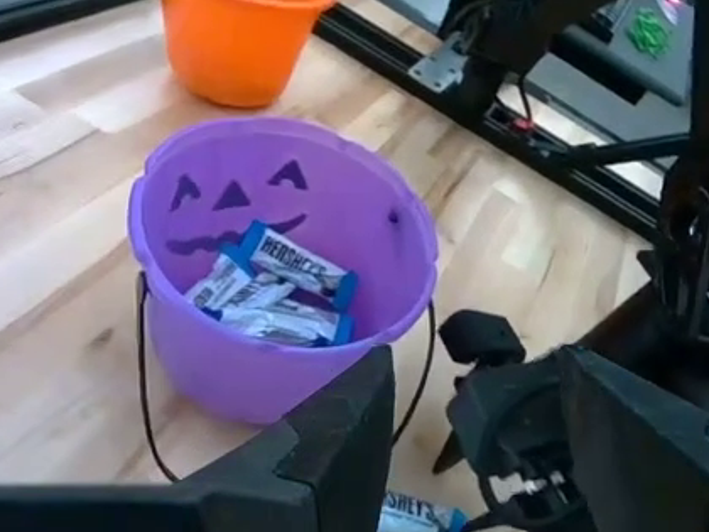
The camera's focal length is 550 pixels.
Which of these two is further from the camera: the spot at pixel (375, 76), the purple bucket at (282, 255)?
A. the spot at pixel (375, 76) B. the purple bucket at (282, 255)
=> A.
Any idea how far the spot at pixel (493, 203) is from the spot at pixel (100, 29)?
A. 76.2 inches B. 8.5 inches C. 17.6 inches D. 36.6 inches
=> C.
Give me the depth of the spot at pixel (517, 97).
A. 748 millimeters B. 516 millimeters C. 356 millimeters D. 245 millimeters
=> A.
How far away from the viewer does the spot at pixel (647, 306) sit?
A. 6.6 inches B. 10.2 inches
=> B.
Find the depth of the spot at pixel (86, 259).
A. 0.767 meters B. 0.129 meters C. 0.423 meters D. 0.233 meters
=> C.
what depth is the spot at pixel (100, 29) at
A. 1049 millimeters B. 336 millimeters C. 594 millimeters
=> C.
